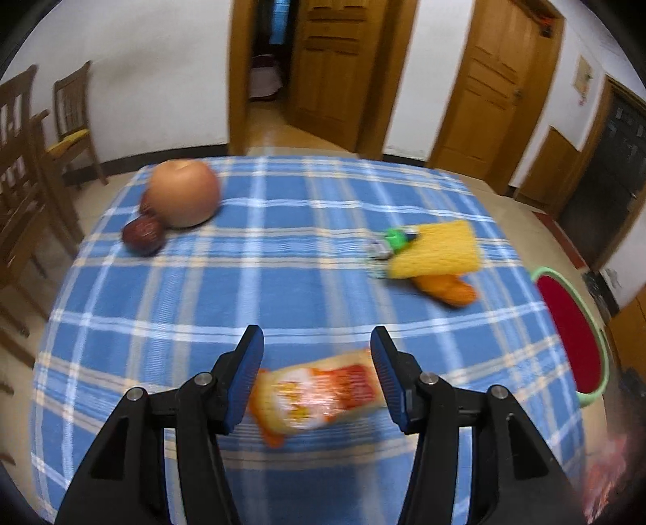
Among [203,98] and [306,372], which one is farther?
[203,98]

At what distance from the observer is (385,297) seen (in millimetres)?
196

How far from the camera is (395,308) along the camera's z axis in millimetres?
191

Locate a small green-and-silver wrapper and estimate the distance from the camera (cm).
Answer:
(394, 240), 21.0 cm

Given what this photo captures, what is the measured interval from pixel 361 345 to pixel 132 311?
0.592 ft

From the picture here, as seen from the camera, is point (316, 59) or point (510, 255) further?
point (316, 59)

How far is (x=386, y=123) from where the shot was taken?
4.314ft

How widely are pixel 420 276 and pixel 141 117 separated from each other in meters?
1.716

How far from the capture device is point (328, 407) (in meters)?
0.118

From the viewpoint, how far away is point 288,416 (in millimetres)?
112

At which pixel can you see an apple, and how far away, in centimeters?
(184, 192), 18.6 centimeters

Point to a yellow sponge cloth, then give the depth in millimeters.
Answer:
[438,250], 186 millimeters

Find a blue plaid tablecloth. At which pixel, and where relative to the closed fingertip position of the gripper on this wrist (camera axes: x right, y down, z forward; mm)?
(283, 250), offset (-32, -49, 85)

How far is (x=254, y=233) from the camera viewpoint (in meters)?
0.225

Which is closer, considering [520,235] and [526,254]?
[526,254]

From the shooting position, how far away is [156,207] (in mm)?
187

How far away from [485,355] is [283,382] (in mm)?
167

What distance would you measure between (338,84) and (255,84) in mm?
1640

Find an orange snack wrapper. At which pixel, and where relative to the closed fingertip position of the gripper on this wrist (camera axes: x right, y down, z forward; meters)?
[319, 394], offset (0.000, 0.034, -0.009)

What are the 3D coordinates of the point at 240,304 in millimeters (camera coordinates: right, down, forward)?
(-59, 28, 176)

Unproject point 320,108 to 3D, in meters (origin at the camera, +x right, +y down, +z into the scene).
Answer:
(0.003, -1.250, 1.674)

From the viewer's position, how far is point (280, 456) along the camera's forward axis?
11.2 cm
